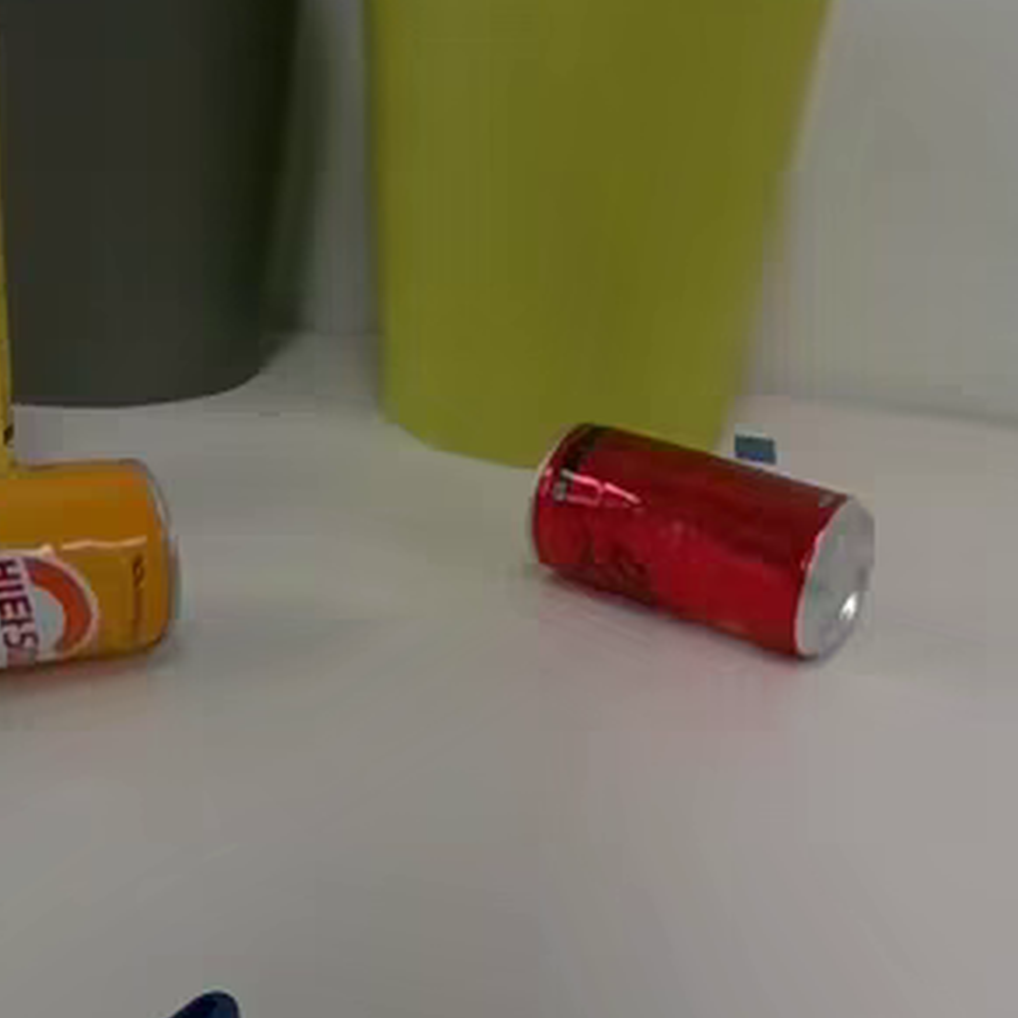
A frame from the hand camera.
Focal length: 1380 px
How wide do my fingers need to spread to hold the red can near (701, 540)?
around 5.4 cm
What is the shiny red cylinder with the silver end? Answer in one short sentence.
It is a drink can lying on its side.
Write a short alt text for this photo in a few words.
Two drink cans lying near dark and green bins
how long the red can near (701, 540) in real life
around 11.3 cm
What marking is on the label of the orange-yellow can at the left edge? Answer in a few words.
Dark lettering on white beside an orange-red arc
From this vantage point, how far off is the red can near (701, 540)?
around 43.1 cm
